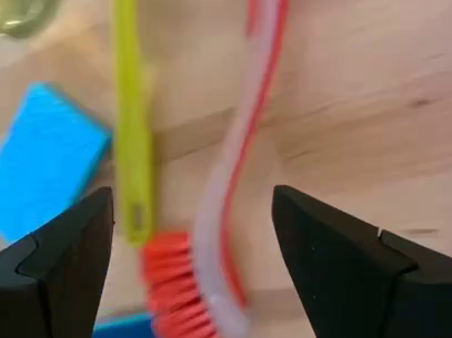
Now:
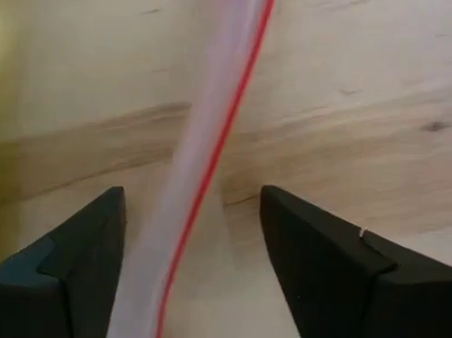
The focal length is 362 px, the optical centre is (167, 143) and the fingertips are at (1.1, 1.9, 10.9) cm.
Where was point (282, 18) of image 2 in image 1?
[307, 45]
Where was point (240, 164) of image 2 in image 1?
[289, 134]
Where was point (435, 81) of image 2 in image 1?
[416, 73]
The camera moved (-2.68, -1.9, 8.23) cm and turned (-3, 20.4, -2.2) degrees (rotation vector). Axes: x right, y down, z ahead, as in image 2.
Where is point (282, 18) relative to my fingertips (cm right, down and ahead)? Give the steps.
In image 1: (307, 45)
Lens distortion: small
Corrected for the turn = (307, 45) rotated by (3, -20.4, 2.2) degrees = (176, 35)
Disparity in x = 176 - 282 = -106 px
Pixels from centre = 176 - 167 = 9 px
Depth = (focal length * move right - pixels from centre * move ahead) / disparity = (362 * (-2.68) - 9 * 8.23) / (-106) = (-970.16 - 74.07) / (-106) = -1044.23 / (-106) = 9.9 cm
Right of the camera = (x - centre x) * depth / focal length = (282 - 167) * 9.9 / 362 = 3.1 cm
Down from the camera = (y - centre y) * depth / focal length = (18 - 143) * 9.9 / 362 = -3.4 cm
Offset = (right, down, depth) - fingertips = (3.1, -3.4, 9.9) - (1.1, 1.9, 10.9) = (2.0, -5.3, -1.0) cm
Would closing now pinch that exact spot? no
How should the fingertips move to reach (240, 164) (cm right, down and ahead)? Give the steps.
In image 1: (289, 134)
Lens distortion: small
Corrected for the turn = (289, 134) rotated by (3, -20.4, 2.2) degrees = (157, 118)
Disparity in x = 157 - 240 = -83 px
Pixels from centre = 157 - 167 = -10 px
Depth = (focal length * move right - pixels from centre * move ahead) / disparity = (362 * (-2.68) - (-10) * 8.23) / (-83) = (-970.16 - (-82.3)) / (-83) = -887.86 / (-83) = 10.7 cm
Right of the camera = (x - centre x) * depth / focal length = (240 - 167) * 10.7 / 362 = 2.2 cm
Down from the camera = (y - centre y) * depth / focal length = (164 - 143) * 10.7 / 362 = 0.6 cm
Offset = (right, down, depth) - fingertips = (2.2, 0.6, 10.7) - (1.1, 1.9, 10.9) = (1.1, -1.3, -0.2) cm
Would closing now pinch that exact spot? maybe
